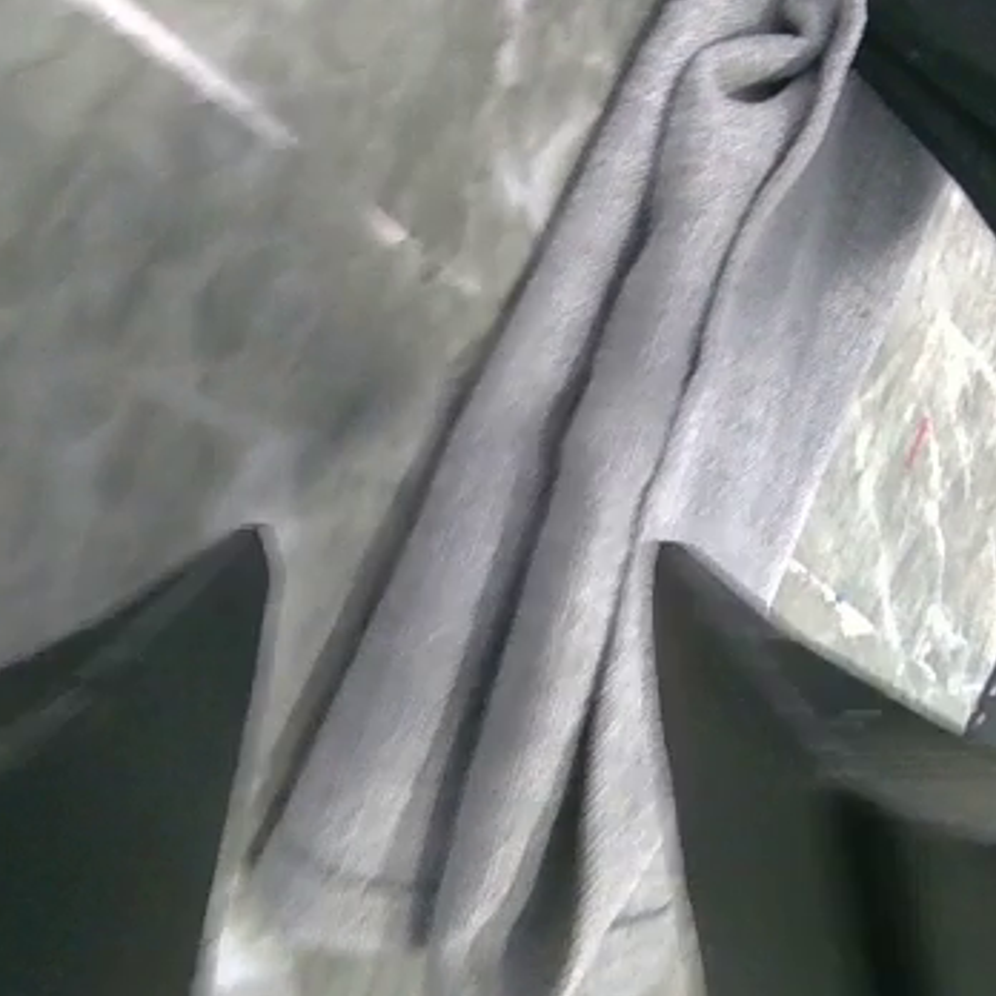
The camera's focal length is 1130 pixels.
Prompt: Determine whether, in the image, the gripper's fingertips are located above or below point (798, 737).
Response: above

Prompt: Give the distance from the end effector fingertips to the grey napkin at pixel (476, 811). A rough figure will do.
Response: approximately 51 millimetres

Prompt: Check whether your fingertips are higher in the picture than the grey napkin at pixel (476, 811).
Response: yes

